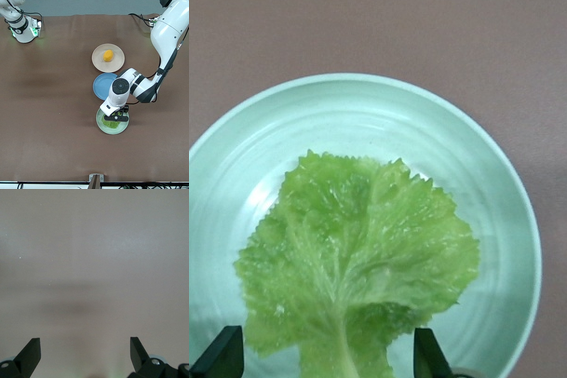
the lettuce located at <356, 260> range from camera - 17.0 cm.
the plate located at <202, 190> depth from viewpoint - 18.8 cm.
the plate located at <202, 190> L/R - Left.
